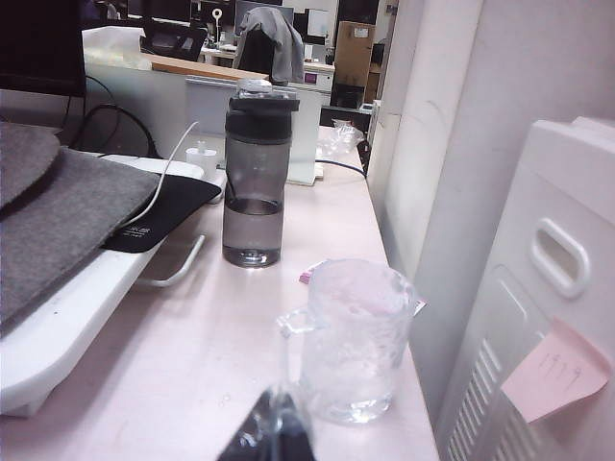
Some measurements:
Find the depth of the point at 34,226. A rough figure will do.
Estimated at 38 centimeters.
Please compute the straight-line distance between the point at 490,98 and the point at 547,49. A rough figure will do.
7 centimeters or so.
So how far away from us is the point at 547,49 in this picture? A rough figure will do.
It's about 43 centimeters away.
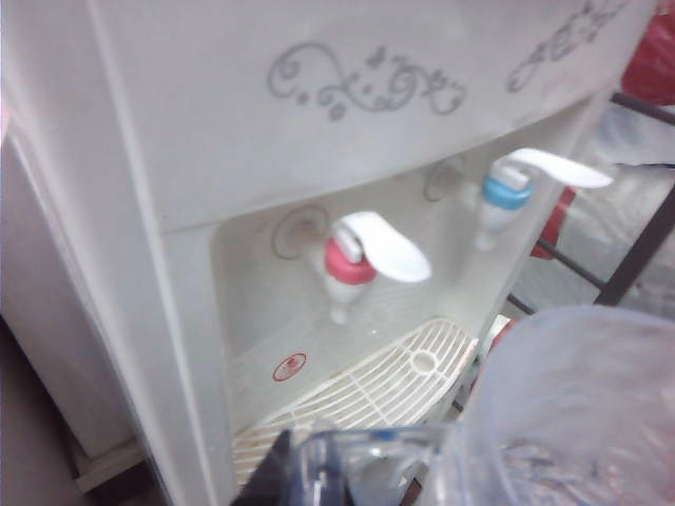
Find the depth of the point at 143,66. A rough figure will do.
Estimated at 11 centimeters.
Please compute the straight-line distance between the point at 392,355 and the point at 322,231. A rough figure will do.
18 centimeters or so.
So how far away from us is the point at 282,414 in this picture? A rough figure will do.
It's about 35 centimeters away.
